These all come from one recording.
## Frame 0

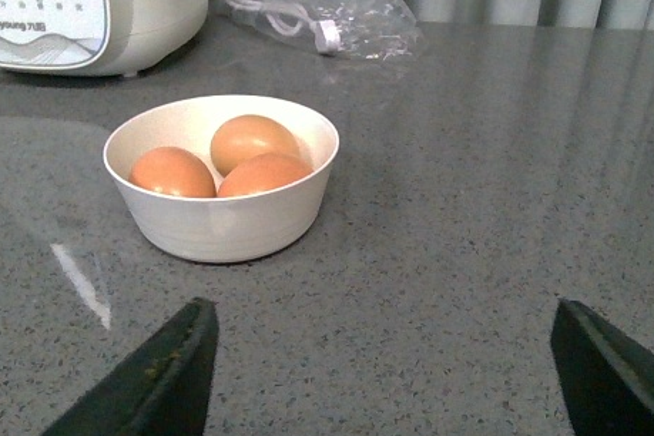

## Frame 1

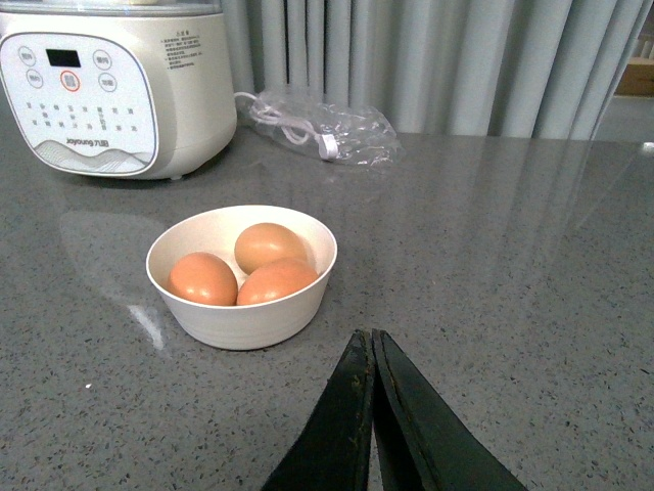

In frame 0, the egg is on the left.
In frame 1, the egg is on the left.
